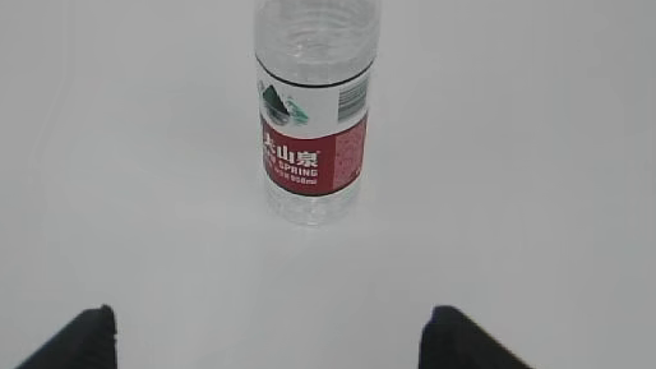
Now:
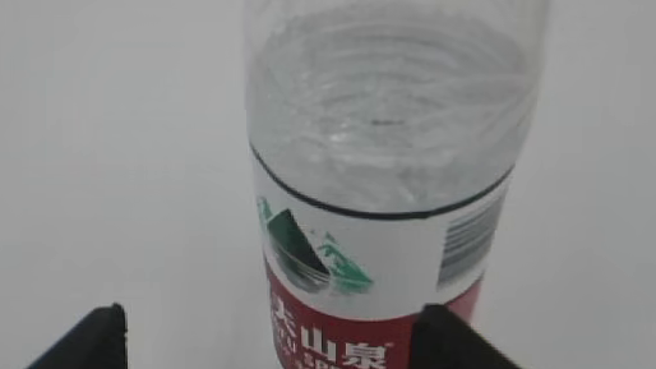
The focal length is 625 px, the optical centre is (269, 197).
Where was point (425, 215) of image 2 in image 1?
[332, 85]
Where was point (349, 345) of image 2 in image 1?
[299, 153]
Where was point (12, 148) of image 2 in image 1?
[83, 51]
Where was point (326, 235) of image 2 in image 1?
[288, 96]
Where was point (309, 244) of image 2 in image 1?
[281, 101]
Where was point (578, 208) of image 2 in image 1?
[451, 97]
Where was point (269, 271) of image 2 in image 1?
[262, 118]
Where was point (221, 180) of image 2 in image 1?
[228, 76]
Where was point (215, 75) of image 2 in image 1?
[220, 1]
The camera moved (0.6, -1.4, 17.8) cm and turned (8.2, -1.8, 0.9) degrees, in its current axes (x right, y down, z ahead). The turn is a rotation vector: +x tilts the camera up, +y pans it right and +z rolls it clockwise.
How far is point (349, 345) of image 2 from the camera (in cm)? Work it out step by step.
In image 1: (299, 153)
Lens distortion: small
Corrected for the turn = (299, 153) rotated by (-8.2, 1.8, -0.9) degrees = (319, 242)
Shift in y = 242 - 345 = -103 px
Pixels from centre = 242 - 197 = 45 px
Depth = (focal length * move down - pixels from centre * move ahead) / shift = (625 * (-1.4) - 45 * 17.8) / (-103) = (-875 - 801) / (-103) = -1676 / (-103) = 16.3 cm
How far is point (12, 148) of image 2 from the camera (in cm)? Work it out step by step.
In image 1: (83, 51)
Lens distortion: small
Corrected for the turn = (83, 51) rotated by (-8.2, 1.8, -0.9) degrees = (107, 146)
Shift in x = 107 - 12 = 95 px
Pixels from centre = 107 - 269 = -162 px
Depth = (focal length * move right - pixels from centre * move ahead) / shift = (625 * 0.6 - (-162) * 17.8) / 95 = (375 - (-2883.6)) / 95 = 3258.6 / 95 = 34.3 cm
